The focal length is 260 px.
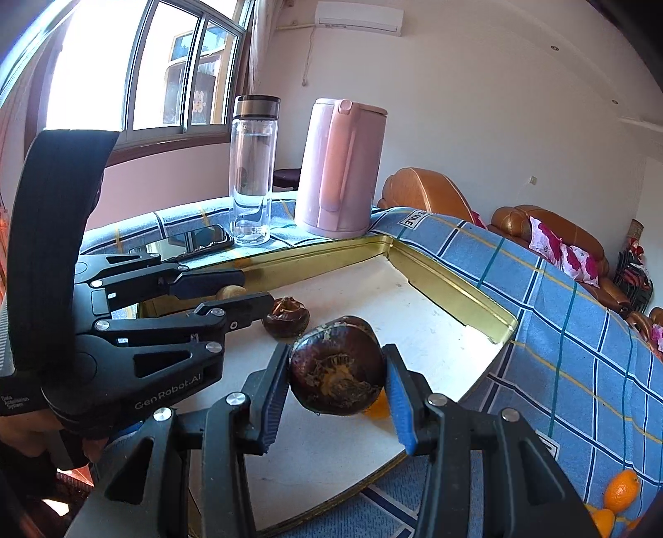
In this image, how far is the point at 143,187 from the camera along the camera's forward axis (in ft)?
3.28

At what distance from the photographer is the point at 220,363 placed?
10.0cm

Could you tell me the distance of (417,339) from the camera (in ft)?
0.74

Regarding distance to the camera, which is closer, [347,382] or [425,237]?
[347,382]

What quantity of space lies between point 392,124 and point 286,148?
1042 mm

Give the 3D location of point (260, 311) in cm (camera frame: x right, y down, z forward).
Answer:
(-4.6, 1.6, 15.4)

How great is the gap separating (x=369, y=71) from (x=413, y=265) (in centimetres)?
240.5

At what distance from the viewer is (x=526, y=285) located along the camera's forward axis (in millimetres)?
304

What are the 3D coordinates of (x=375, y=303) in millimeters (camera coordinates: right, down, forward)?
(43, 20, 264)

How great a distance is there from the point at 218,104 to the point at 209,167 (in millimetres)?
670

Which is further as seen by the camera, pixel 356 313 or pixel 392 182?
pixel 392 182

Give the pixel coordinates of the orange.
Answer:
(375, 408)

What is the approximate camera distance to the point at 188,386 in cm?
8.6

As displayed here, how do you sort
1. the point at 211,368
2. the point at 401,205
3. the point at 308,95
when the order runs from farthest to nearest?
the point at 308,95, the point at 401,205, the point at 211,368

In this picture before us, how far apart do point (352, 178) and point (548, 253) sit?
89.31 inches

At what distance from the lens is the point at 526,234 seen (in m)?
1.85

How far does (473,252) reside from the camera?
1.178 ft

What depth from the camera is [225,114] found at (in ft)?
5.29

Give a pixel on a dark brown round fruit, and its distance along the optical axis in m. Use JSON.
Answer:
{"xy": [336, 364], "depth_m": 0.099}
